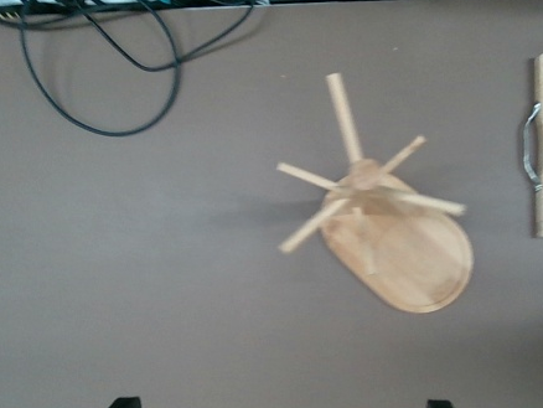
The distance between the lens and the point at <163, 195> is 676 mm.
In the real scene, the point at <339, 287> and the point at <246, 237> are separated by 142 mm, point to point.
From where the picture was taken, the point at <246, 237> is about 656 mm away.
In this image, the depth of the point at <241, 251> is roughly 656 mm.
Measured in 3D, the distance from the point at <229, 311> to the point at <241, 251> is 84 mm.
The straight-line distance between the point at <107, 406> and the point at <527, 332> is 580 mm.
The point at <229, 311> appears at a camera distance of 651 mm.
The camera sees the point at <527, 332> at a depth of 597 mm.
